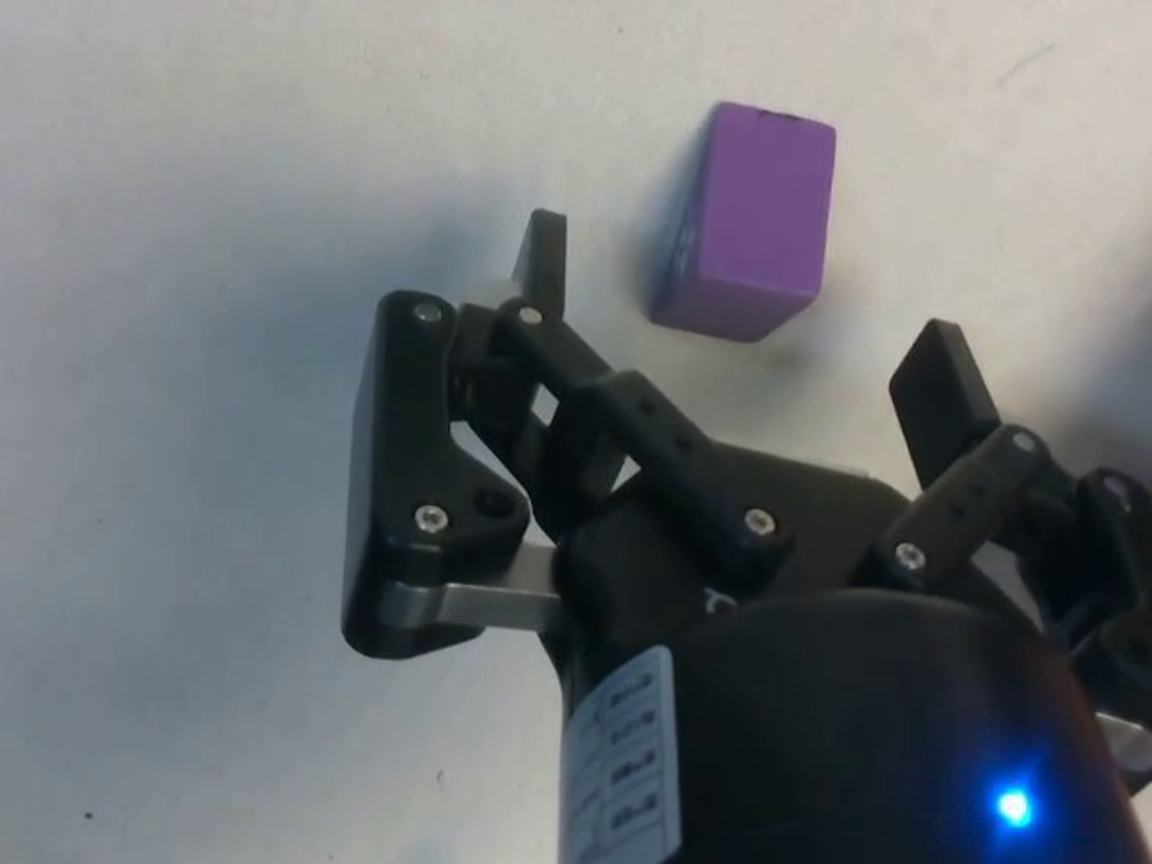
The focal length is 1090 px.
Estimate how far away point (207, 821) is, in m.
0.402
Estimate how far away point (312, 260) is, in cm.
27.5
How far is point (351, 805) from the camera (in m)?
0.398
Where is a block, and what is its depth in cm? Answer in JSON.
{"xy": [747, 243], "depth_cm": 24.4}
